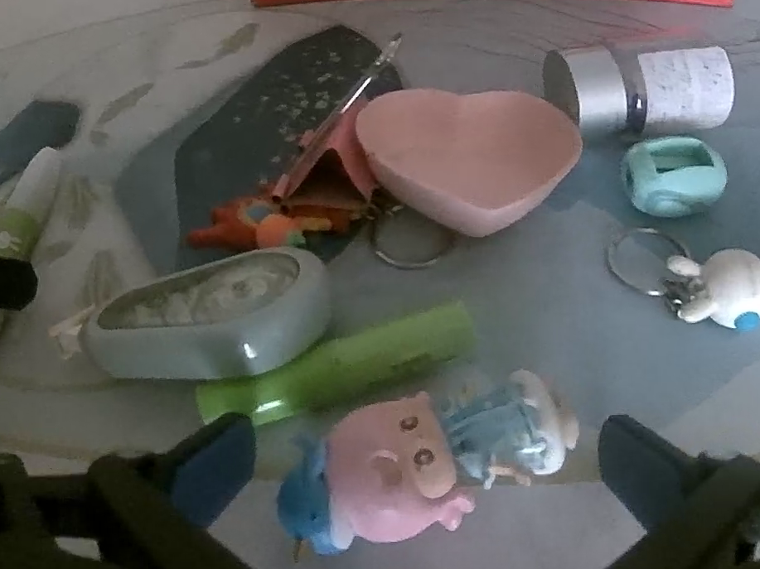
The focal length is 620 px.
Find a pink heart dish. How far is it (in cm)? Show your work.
Location: (473, 162)
Edge pixels: (368, 160), (573, 166)
Span in pixels = sqrt((573 - 368)^2 + (166 - 160)^2) = 205 px
Physical span ≈ 6.3 cm
Depth = focal length * physical span / span in pixels = 620 * 6.3 / 205 = 19.1 cm
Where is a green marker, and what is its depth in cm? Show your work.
Location: (344, 368)
Edge pixels: (201, 415), (473, 327)
Span in pixels = sqrt((473 - 201)^2 + (415 - 327)^2) = 286 px
Physical span ≈ 7.8 cm
Depth = focal length * physical span / span in pixels = 620 * 7.8 / 286 = 16.9 cm
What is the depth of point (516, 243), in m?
0.200
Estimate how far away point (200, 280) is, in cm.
17.8
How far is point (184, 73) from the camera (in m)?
0.284
